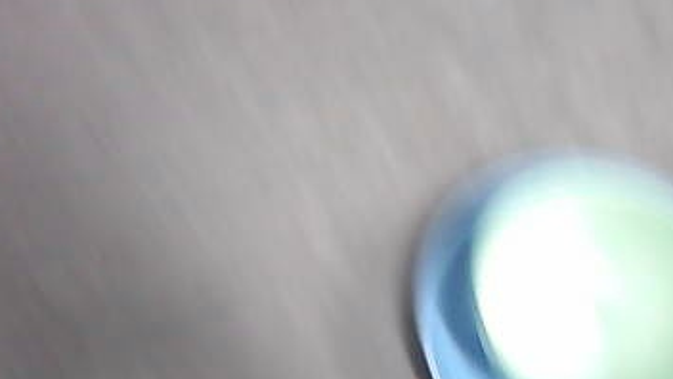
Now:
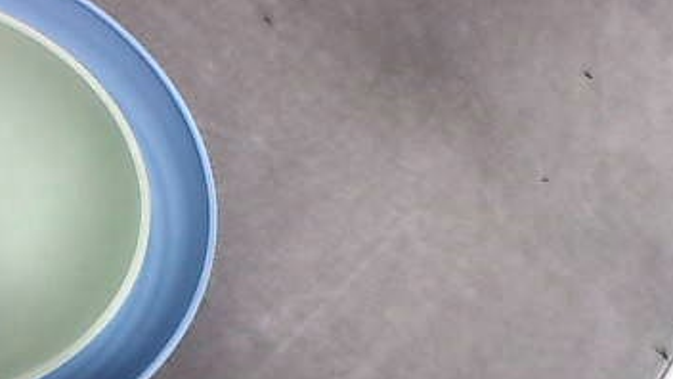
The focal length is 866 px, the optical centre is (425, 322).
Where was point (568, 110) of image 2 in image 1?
out of view
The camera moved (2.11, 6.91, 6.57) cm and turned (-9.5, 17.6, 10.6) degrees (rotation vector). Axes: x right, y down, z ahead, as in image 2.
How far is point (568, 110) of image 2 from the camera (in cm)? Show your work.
Match in image 1: out of view, so can't triangulate
Estimated depth ≈ 46.9 cm
